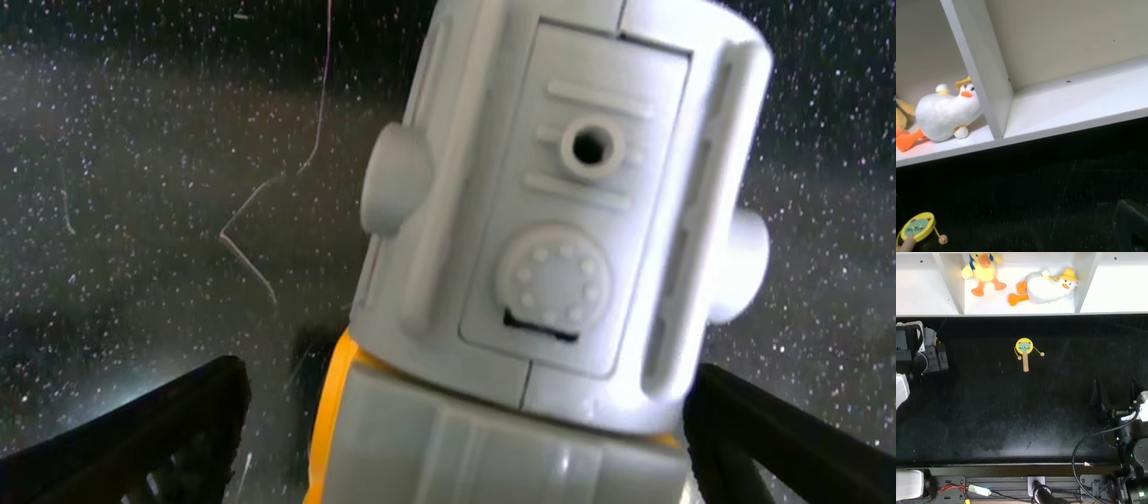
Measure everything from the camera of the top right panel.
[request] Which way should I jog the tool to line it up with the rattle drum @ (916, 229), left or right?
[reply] I'm going with left.
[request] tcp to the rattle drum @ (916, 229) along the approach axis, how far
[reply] 11.1 cm forward.
